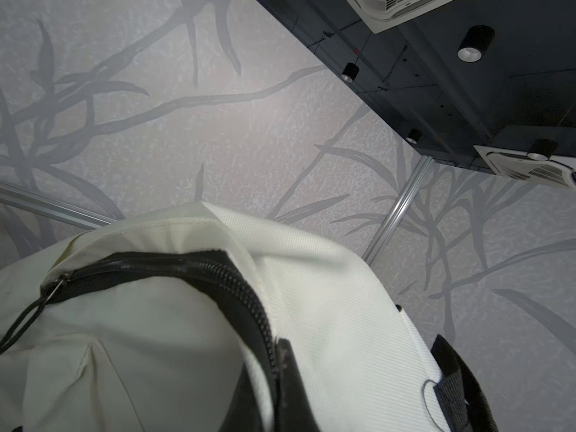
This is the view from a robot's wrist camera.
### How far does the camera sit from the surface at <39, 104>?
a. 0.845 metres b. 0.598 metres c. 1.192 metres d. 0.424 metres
d.

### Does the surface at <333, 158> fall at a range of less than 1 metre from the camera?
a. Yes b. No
a.

